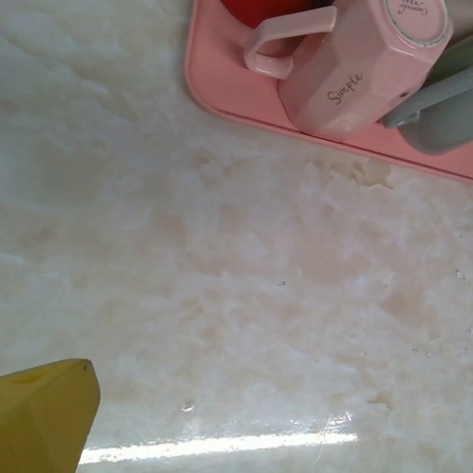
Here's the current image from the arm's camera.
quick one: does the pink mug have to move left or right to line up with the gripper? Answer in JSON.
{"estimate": "left"}
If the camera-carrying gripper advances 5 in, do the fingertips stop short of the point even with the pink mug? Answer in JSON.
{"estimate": true}
